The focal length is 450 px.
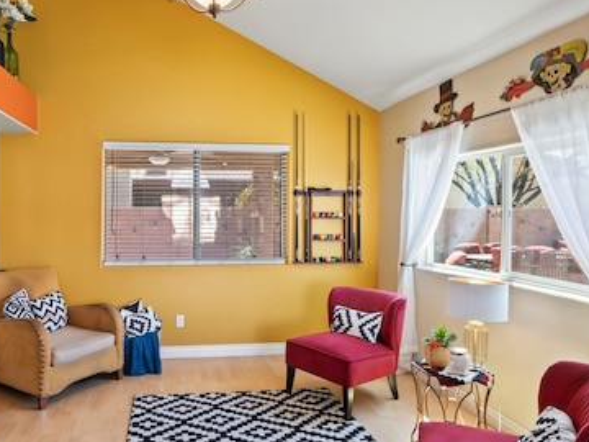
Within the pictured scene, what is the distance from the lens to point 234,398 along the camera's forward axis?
3.48m

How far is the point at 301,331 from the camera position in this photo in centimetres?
473

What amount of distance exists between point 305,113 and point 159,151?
1523mm

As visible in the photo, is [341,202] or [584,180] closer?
[584,180]

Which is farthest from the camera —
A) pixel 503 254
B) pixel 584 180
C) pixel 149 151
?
pixel 149 151

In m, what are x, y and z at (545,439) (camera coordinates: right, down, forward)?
(0.91, 0.81, 1.89)

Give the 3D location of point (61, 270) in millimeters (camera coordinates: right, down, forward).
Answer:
(-2201, 474, 3967)

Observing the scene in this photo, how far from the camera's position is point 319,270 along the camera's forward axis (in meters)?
4.78

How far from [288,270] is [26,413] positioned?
8.66 ft

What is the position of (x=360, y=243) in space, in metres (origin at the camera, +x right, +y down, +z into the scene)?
(0.64, 0.23, 4.90)

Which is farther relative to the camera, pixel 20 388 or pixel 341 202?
pixel 341 202

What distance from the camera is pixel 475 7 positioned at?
3.03 m

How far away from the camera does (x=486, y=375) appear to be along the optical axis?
110 inches

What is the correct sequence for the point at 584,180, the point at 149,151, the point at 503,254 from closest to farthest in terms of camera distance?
the point at 584,180, the point at 503,254, the point at 149,151

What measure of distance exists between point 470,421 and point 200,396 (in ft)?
6.26

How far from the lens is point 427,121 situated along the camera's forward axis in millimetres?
4145

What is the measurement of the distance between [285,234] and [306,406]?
1738 mm

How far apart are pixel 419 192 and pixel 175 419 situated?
2.75 metres

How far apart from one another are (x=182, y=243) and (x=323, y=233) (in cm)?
144

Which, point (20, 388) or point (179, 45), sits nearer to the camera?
point (20, 388)

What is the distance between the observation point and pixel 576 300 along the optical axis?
2.79 m

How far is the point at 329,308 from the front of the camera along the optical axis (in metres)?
4.02

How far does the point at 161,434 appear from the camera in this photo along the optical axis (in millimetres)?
2829
